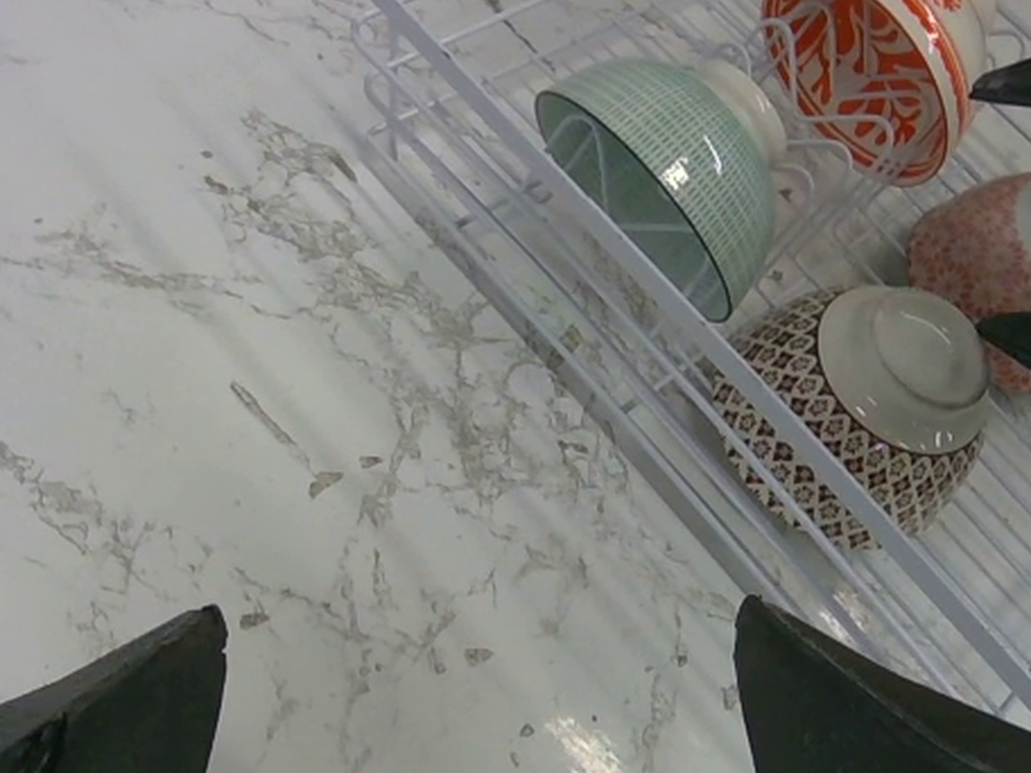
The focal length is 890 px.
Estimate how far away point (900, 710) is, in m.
0.096
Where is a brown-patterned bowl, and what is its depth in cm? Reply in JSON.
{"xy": [860, 342], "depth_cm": 32.4}
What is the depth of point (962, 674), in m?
0.379
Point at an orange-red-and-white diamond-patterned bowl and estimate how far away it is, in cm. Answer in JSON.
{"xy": [878, 59], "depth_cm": 42.2}
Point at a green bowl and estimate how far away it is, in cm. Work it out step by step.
Location: (683, 184)
Endpoints: (581, 70), (763, 259)
Apparent size = sqrt((763 - 581)^2 + (259 - 70)^2) = 262 px
Actual size: about 9.3 cm
Distance from the camera = focal length * actual size / apparent size = 890 * 9.3 / 262 = 31.6 cm
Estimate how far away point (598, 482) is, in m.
0.378
